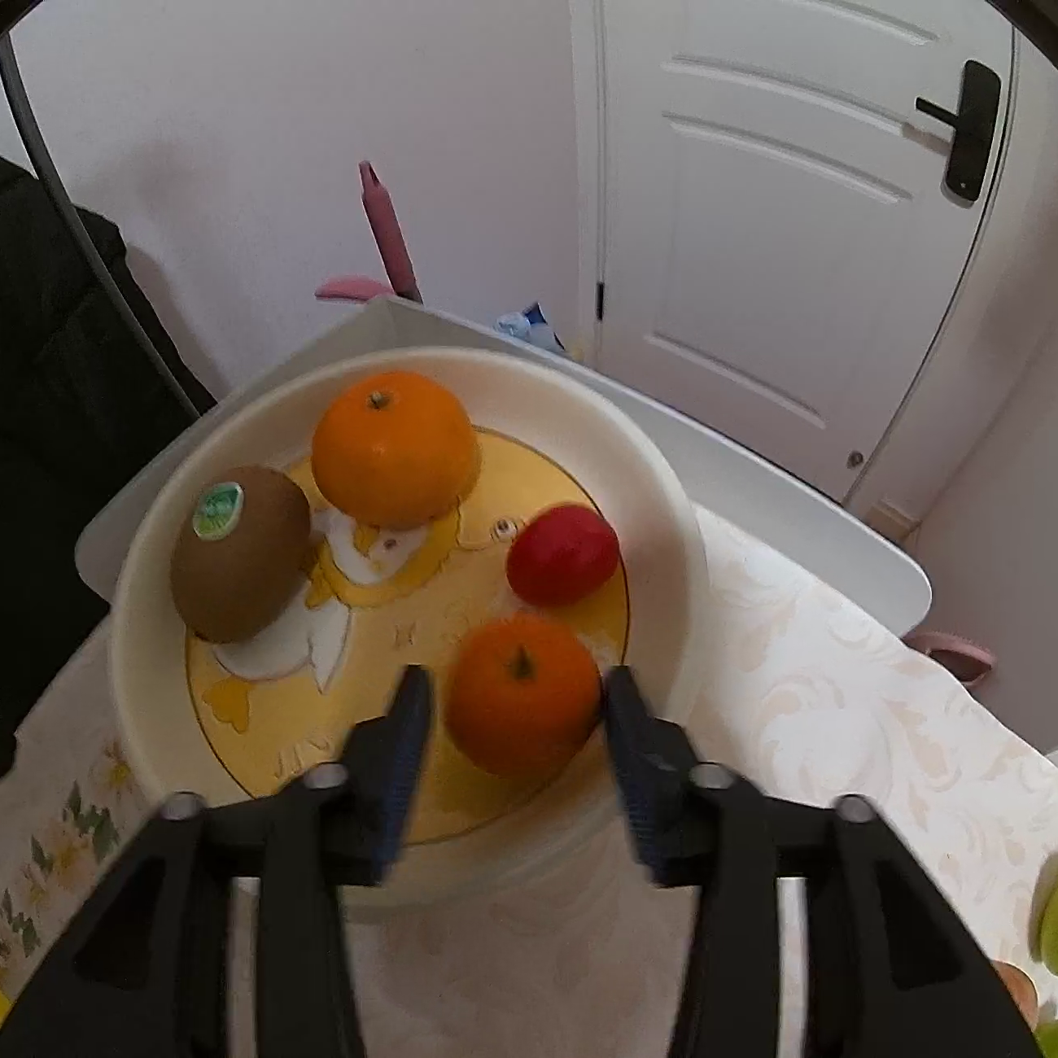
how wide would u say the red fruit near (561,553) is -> It's about 3.4 cm across.
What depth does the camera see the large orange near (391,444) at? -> I'd say 14.9 cm.
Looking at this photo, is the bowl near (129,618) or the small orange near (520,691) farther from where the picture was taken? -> The bowl.
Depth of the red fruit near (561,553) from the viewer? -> Around 14.3 cm.
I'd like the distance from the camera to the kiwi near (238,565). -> Its depth is about 13.9 cm.
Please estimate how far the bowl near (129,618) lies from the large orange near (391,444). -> About 11.2 cm.
